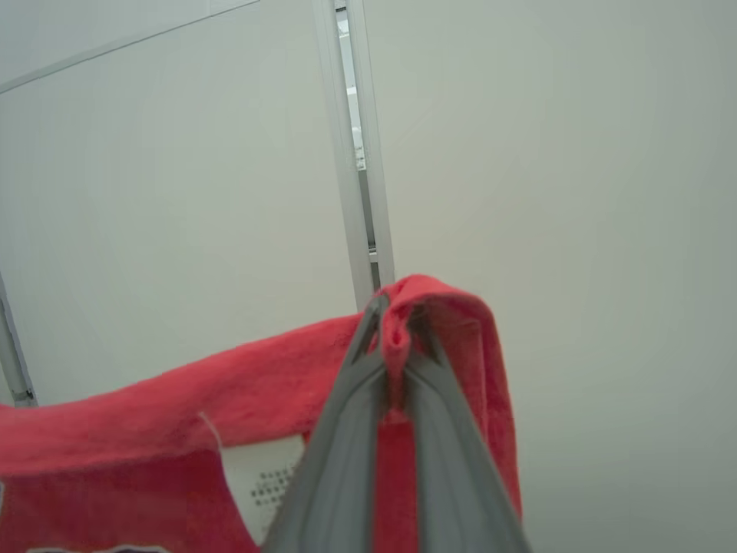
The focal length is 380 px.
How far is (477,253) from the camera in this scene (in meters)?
0.665

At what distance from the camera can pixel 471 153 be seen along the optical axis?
636 millimetres

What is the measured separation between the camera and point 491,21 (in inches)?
23.18

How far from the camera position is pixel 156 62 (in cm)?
73.7

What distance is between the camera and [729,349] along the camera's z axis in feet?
1.889

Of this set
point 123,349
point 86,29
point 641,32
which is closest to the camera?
point 641,32

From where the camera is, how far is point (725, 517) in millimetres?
615

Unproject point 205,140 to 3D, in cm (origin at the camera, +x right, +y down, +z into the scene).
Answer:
(-31.8, -26.5, 74.6)

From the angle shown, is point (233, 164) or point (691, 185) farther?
point (233, 164)

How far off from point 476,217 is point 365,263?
218 mm

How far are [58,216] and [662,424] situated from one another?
129.4 cm

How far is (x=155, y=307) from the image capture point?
33.78 inches

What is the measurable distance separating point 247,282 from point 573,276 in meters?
0.616

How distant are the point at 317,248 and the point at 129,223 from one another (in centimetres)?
43.0

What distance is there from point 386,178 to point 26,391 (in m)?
1.079

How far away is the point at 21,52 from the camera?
796mm

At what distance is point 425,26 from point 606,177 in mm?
385

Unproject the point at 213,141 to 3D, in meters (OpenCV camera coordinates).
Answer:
(-0.302, -0.262, 0.743)

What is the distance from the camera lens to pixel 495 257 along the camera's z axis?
65.8 cm

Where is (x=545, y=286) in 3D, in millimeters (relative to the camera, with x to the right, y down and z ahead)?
(306, 17, 643)

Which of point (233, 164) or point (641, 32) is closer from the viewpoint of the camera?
point (641, 32)

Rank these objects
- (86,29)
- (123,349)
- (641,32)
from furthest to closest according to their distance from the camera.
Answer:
(123,349) > (86,29) > (641,32)

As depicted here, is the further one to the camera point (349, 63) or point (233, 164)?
point (233, 164)
